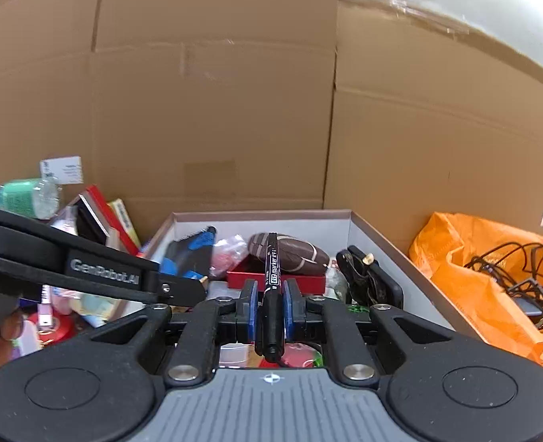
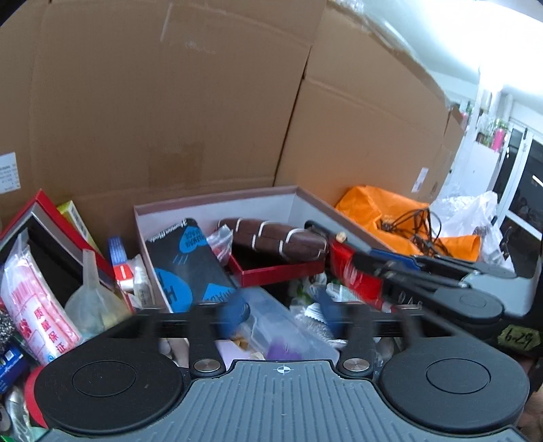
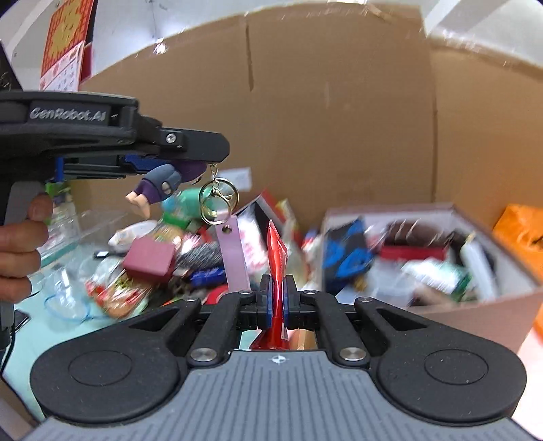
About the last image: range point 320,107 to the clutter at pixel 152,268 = 39.2 centimetres
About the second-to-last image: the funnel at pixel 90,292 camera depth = 17.7 centimetres
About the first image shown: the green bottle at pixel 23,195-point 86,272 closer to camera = point 86,272
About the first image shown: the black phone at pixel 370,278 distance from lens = 29.8 centimetres
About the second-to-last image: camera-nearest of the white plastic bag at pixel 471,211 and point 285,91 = point 285,91
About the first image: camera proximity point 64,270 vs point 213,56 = point 64,270
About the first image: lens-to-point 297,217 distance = 42.5 centimetres
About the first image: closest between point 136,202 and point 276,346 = point 276,346
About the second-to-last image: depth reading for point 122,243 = 26.3 centimetres
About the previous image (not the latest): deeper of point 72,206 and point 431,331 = point 72,206
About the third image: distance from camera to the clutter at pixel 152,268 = 36.2 centimetres
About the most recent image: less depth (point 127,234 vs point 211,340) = point 211,340
